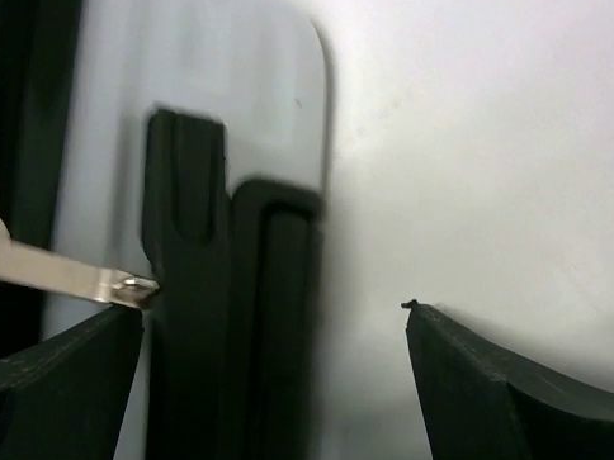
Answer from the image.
Seen in this image, does the gripper lie right or left of the luggage located at (114,137)?
right
hey, in this photo is the luggage located at (114,137) on the left or right side of the black moulded strip located at (267,365)?
left
As seen in the frame, should the luggage located at (114,137) be carried up or down to reach the black moulded strip located at (267,365)?
down
